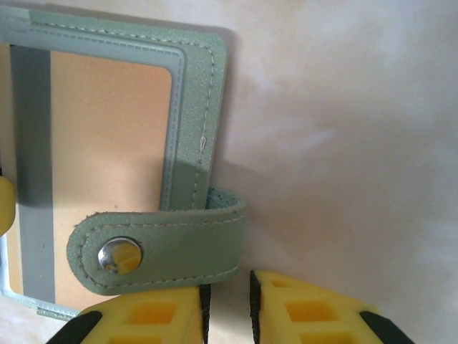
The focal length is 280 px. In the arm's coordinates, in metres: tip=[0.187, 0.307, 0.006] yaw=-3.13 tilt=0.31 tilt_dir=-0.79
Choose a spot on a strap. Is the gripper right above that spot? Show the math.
Strap: at (164, 247)
Going straight down, the gripper lands at: (231, 281)
Gap right in the image: about -0.012 m
Gap up in the image: about 0.022 m
Image right, in the arm's axes = (cos(yaw), sin(yaw)) = (cos(-3.13), sin(-3.13)) = (-1.000, -0.012)
Image up, in the arm's axes = (-sin(yaw), cos(yaw)) = (0.012, -1.000)
Move = gap right * image right + gap up * image up = -0.012 * (-1.000, -0.012) + 0.022 * (0.012, -1.000) = (0.012, -0.022) m
Target = tip + move = (0.187, 0.307) + (0.012, -0.022) = (0.199, 0.285) m
Length of the move = sqrt(0.012^2 + (-0.022)^2) = 0.025 m
Lined up (within 0.02 m)? 0.025 >= 0.02, so no
